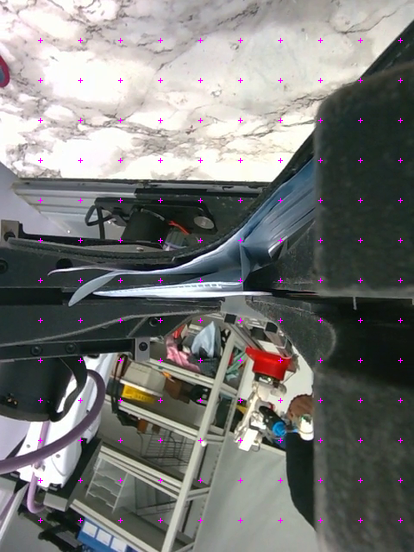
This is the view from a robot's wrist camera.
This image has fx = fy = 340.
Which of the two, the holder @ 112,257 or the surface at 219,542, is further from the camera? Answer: The farther one is the surface at 219,542.
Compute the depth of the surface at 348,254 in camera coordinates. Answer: Roughly 3.2 cm from the viewpoint.
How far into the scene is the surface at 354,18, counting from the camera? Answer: It's about 20.3 cm away.
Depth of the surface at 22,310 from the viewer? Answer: Its depth is about 15.4 cm.
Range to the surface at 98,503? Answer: Roughly 209.5 cm.
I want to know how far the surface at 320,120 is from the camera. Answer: 3.3 cm.
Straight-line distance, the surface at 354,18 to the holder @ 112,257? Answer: They're about 20.4 cm apart.
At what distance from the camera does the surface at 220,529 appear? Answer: That's 221.7 cm.
